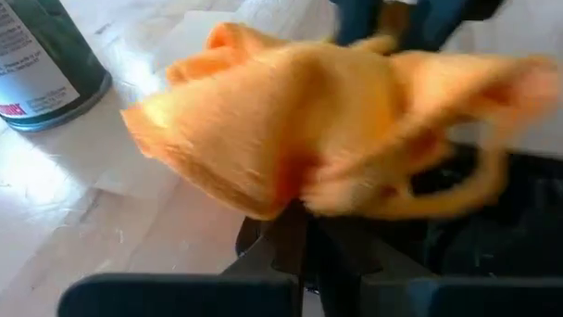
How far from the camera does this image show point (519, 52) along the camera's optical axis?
6.69 inches

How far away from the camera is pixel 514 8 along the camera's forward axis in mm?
198

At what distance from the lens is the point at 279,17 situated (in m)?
0.227

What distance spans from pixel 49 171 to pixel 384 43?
176 millimetres

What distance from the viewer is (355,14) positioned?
116mm

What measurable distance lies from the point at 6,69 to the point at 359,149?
0.617 ft

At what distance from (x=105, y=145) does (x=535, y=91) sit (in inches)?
7.43

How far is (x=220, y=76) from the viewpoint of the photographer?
9.2 centimetres

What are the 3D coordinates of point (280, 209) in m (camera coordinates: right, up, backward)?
(0.000, -0.015, -0.090)

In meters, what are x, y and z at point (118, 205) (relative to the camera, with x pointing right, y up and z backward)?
(-0.077, -0.022, -0.139)

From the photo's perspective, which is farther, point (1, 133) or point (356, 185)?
point (1, 133)

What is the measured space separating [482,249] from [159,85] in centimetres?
18.9

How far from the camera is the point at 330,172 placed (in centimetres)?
8.5

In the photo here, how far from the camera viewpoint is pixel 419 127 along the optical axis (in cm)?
8.6

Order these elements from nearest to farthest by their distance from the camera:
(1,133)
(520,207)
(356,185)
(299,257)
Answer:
(299,257) < (356,185) < (520,207) < (1,133)

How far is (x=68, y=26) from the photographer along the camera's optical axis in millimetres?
170

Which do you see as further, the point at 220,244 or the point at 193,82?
the point at 220,244

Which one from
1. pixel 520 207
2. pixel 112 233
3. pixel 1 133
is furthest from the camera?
pixel 1 133

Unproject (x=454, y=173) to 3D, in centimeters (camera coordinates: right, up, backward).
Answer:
(6.7, -0.6, -11.6)

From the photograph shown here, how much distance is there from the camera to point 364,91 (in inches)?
3.48

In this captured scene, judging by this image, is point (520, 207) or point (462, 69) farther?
point (520, 207)

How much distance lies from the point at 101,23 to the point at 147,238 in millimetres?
225
